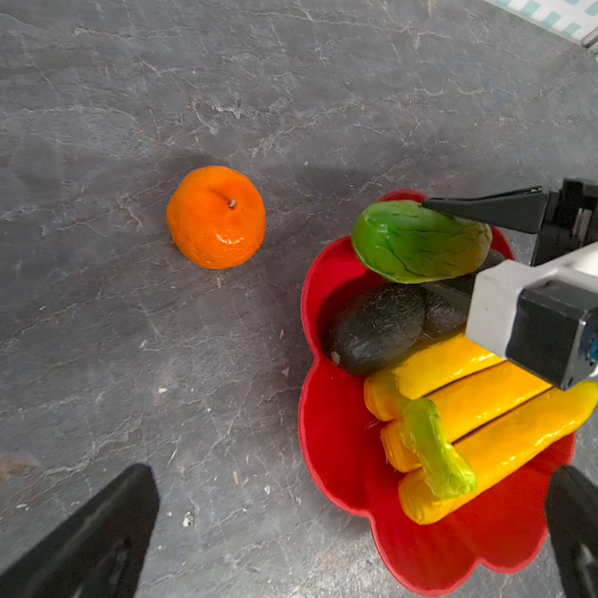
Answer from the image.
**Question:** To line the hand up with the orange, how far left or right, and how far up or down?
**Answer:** 2.9 inches to the left, 0.3 inches up

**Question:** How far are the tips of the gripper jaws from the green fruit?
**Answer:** 6.7 inches

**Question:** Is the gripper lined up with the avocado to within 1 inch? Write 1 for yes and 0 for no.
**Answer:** 0

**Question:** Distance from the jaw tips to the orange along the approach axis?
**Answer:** 6.4 inches

